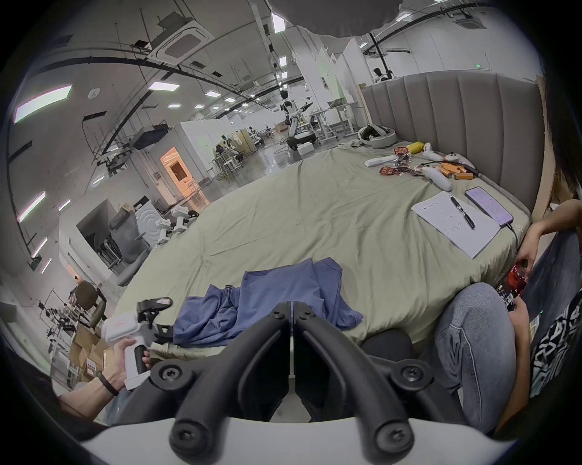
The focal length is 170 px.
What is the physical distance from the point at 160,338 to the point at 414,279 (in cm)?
61.1

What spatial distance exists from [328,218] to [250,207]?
452 millimetres

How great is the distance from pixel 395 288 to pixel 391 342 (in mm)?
95

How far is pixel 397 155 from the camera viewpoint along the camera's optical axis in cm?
60.8

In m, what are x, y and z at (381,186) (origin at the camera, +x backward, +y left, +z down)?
(-0.508, -0.299, -0.152)

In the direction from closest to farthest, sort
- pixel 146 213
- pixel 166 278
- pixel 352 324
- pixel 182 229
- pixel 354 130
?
pixel 352 324 → pixel 166 278 → pixel 182 229 → pixel 146 213 → pixel 354 130

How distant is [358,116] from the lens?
3182 mm

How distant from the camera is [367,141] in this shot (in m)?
0.802

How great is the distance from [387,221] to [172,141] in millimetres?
8368

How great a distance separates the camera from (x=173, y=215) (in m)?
1.071

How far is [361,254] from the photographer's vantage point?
0.350 m

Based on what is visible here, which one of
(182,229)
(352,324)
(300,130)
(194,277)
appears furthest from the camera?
(300,130)

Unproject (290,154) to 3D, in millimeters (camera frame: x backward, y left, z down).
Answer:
(-3961, 24, -1918)

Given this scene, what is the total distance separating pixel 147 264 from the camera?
966 mm

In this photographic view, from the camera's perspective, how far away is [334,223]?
0.466 m

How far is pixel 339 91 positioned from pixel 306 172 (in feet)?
11.311

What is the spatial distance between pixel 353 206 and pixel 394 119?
0.696m

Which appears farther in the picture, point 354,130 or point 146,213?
point 354,130

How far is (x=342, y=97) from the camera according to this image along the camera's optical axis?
2852mm

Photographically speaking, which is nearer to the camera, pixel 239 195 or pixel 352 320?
pixel 352 320

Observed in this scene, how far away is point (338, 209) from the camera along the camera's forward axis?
20.03 inches

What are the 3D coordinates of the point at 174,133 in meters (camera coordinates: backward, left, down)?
(-5.421, 4.965, -4.250)

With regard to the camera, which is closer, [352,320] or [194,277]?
[352,320]
